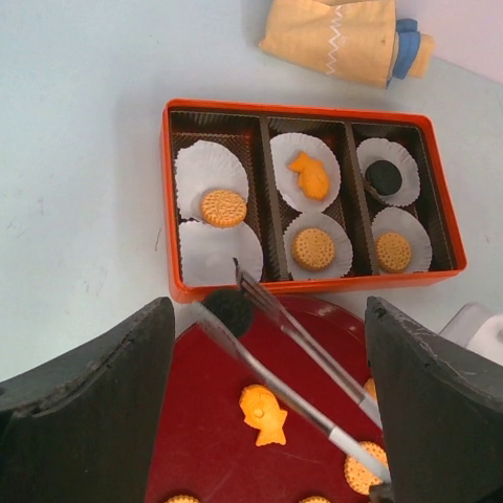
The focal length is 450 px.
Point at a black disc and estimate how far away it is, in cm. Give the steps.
Location: (385, 178)
Opposite edges: (372, 164), (398, 190)
Apparent span = √((398 - 372)² + (190 - 164)²) = 37 px
Actual span ≈ 4.5 cm
Depth = focal length × actual span / apparent span = 450 × 4.5 / 37 = 54.7 cm
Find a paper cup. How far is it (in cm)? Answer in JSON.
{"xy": [218, 255], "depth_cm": 46.9}
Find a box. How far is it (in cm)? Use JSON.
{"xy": [310, 286], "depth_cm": 44.2}
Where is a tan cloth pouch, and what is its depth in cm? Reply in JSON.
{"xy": [331, 36], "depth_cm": 54.0}
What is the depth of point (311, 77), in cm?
58.2
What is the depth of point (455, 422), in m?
0.076
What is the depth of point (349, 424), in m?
0.460
